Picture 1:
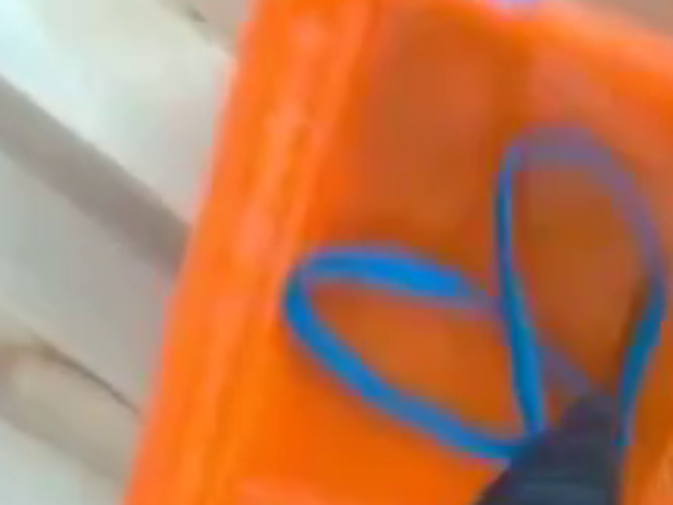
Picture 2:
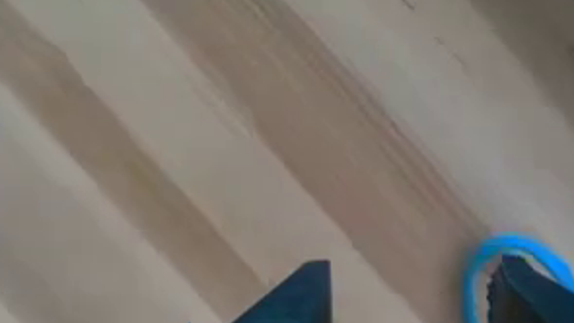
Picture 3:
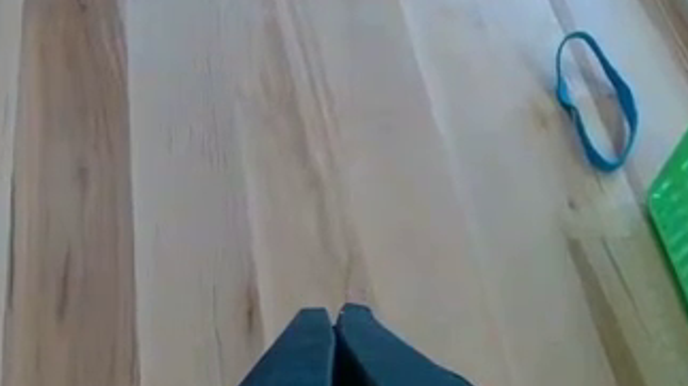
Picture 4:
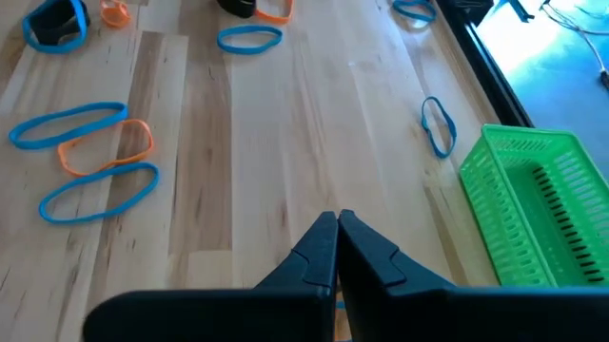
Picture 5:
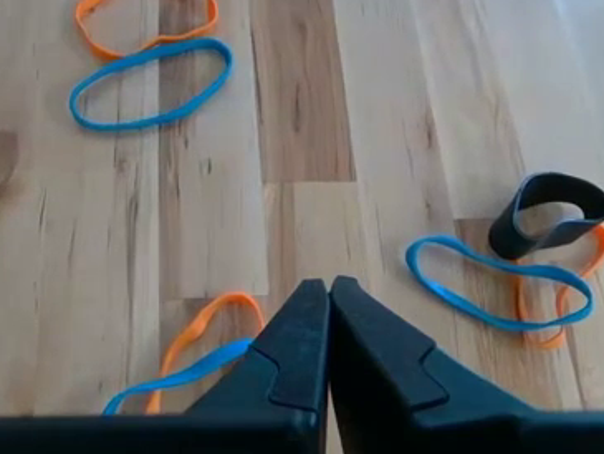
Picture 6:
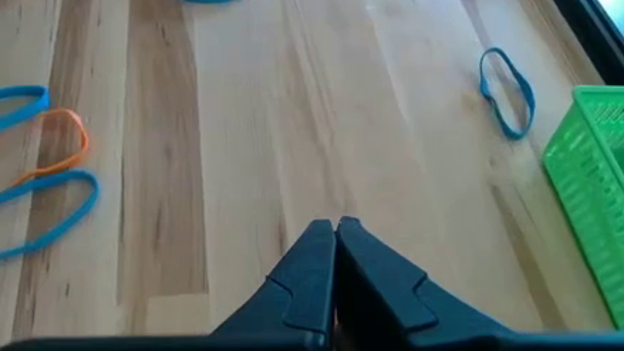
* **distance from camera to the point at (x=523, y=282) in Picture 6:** 26.9 cm
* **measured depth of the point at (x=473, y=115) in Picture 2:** 18.0 cm
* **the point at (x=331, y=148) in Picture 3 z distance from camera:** 29.3 cm
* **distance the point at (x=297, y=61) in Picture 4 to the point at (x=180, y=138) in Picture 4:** 15.7 cm
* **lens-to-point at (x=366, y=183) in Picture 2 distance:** 18.2 cm
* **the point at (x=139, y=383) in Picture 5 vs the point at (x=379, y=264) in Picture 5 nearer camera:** the point at (x=139, y=383) in Picture 5
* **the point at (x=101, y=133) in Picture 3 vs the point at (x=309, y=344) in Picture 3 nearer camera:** the point at (x=309, y=344) in Picture 3
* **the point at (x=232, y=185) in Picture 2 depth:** 18.3 cm
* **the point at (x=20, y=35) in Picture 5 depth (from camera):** 23.0 cm
